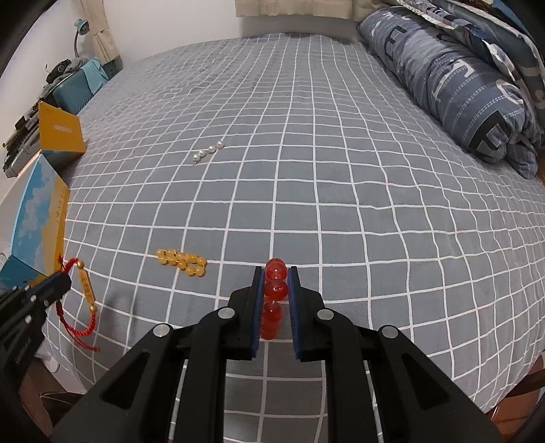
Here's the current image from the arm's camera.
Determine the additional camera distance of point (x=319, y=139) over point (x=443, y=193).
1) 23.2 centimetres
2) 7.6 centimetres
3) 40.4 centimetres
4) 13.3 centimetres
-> 2) 7.6 centimetres
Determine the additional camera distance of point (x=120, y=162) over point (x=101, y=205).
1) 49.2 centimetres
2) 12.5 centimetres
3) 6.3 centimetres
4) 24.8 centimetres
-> 3) 6.3 centimetres
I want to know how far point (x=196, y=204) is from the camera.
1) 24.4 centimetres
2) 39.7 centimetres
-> 1) 24.4 centimetres
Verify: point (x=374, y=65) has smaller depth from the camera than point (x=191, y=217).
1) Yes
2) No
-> 2) No
